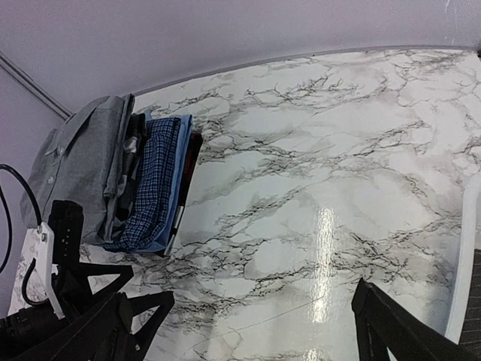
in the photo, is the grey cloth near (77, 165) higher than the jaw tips Yes.
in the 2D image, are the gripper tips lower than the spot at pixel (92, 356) No.
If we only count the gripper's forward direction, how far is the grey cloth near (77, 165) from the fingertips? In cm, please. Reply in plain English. In the pointing direction, the distance still to close between the jaws and the grey cloth near (77, 165) is 23.9 centimetres.
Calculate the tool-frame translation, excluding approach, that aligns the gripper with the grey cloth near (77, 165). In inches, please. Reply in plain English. Aligning the claw with the grey cloth near (77, 165) in the gripper's frame takes 8.8 inches to the left and 1.5 inches down.
